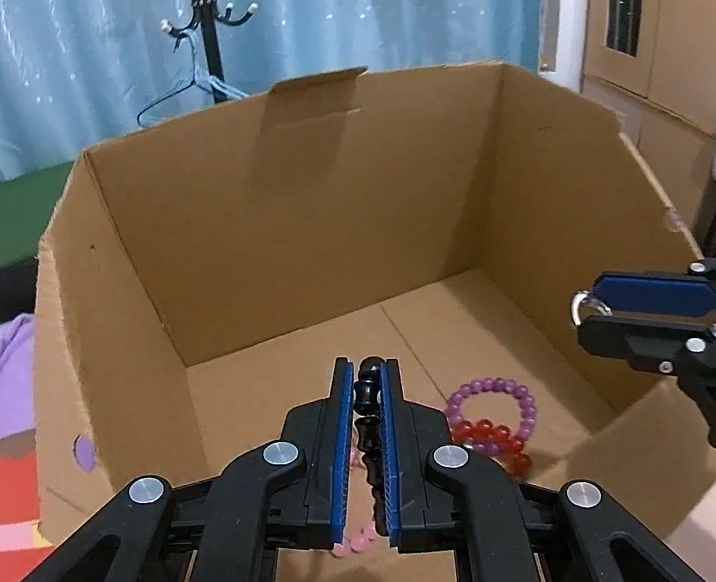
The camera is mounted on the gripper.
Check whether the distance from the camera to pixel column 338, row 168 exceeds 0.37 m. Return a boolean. false
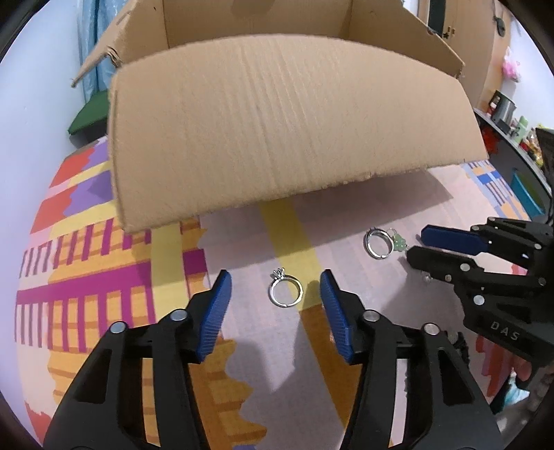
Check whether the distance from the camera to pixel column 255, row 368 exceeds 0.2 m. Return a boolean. false
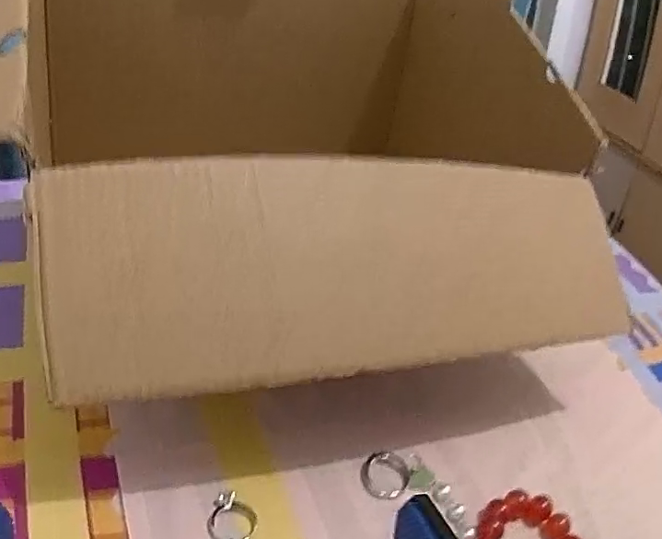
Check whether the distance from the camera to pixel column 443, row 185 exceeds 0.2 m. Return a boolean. true
